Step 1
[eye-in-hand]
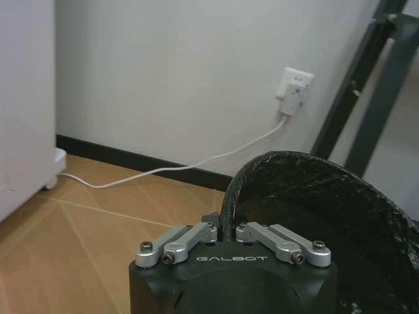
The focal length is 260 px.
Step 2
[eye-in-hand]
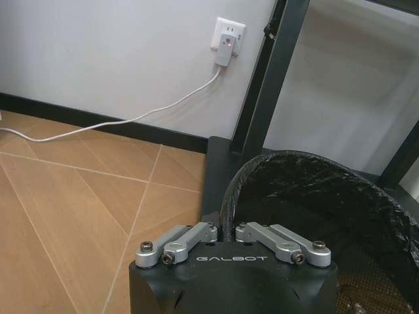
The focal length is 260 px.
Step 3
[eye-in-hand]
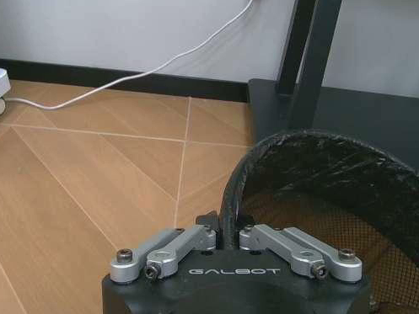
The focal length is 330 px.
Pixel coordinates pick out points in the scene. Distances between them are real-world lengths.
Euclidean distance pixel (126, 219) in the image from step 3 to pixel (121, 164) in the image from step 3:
0.155m
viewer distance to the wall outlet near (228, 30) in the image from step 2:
0.726m
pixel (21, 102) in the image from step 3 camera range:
0.833m
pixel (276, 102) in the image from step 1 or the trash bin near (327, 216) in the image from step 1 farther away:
pixel (276, 102) in the image from step 1
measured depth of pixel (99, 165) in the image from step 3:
0.670m
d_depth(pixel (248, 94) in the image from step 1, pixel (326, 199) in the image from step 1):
0.455m
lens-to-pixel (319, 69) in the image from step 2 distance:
0.792m
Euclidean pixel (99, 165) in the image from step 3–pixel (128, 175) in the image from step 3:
0.068m
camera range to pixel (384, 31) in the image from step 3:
0.850m
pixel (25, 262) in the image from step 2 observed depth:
0.439m
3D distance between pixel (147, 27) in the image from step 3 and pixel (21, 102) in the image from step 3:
0.377m
